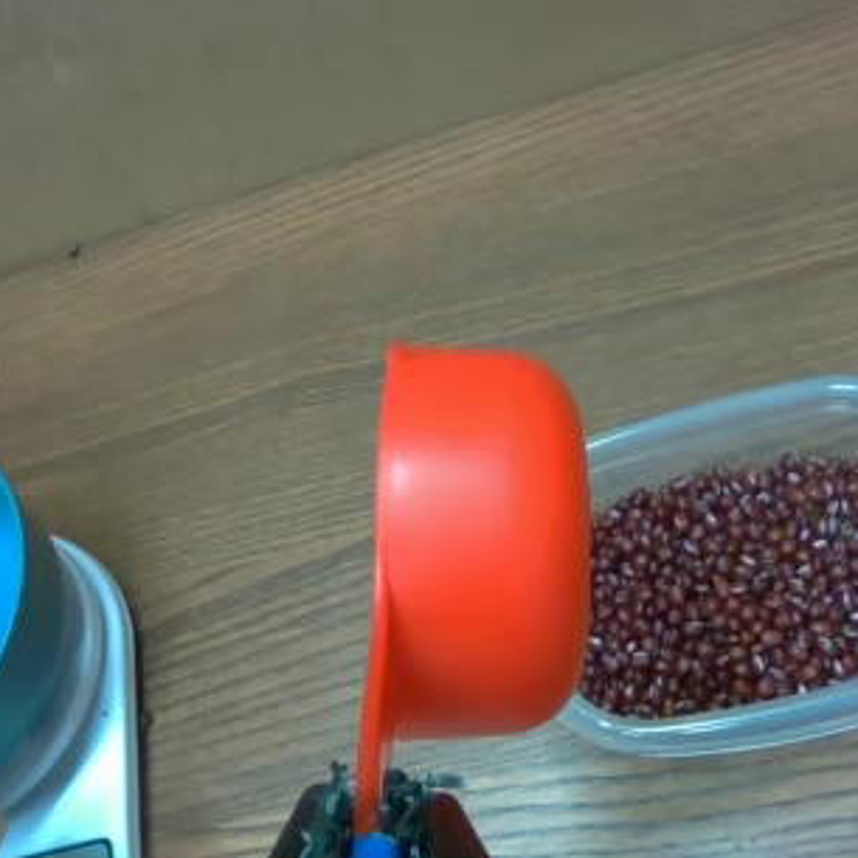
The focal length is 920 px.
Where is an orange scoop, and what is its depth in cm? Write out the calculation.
Position in the image: (479, 631)
Opposite edges: (375, 589), (588, 603)
Apparent size = √((588 - 375)² + (603 - 589)²) = 213 px
True size ≈ 2.3 cm
Distance = focal length · true size / apparent size = 920 · 2.3 / 213 = 9.9 cm
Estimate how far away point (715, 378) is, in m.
0.422
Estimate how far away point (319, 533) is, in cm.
43.9
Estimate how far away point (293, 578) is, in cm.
43.1
